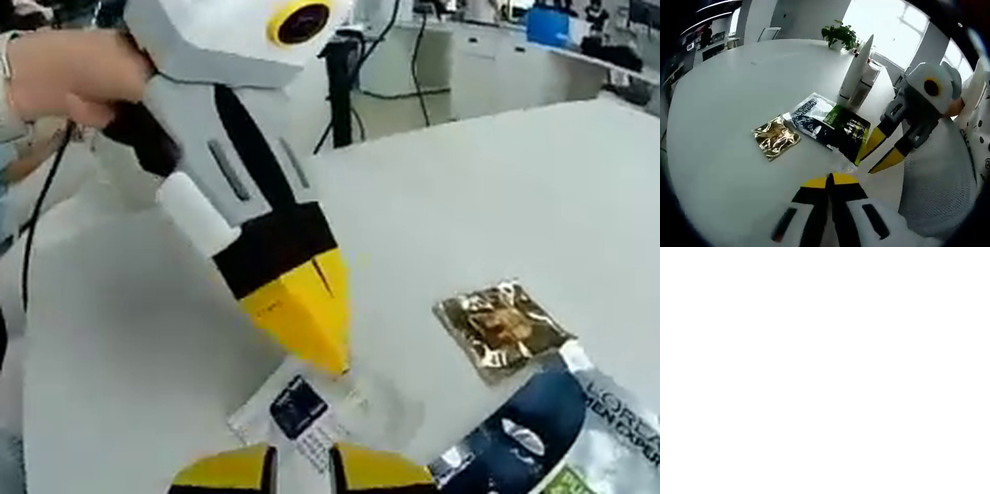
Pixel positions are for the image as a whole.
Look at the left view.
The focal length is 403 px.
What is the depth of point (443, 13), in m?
3.19
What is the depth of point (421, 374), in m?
0.18
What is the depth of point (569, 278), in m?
0.23
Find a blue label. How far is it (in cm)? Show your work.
Pixel: (295, 409)
Edges: (280, 390), (313, 425)
Size in pixels = √((313 − 280)² + (425 − 390)²) = 48 px
Real size ≈ 2.1 cm
Depth = focal length × real size ÷ size in pixels = 403 × 2.1 ÷ 48 = 17.6 cm
